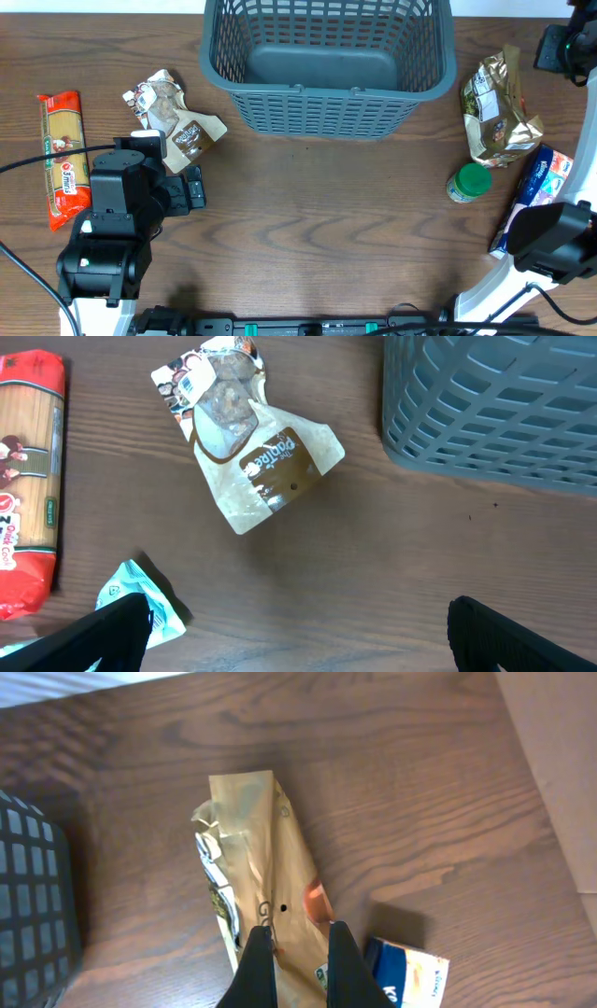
**Question:** Give the two-axis move, ignoring depth, that centers the gripper on the small teal packet at (164, 618).
**Answer:** Left by 122 millimetres, down by 139 millimetres.

**Question:** Quick one: lateral offset from the jaws to the brown-and-white snack bag at (248, 447)?
**Answer:** Left by 55 millimetres.

**Question:** For alignment with the red-orange pasta packet at (27, 476), is a left correction of the hand required? (Y/N)
**Answer:** Y.

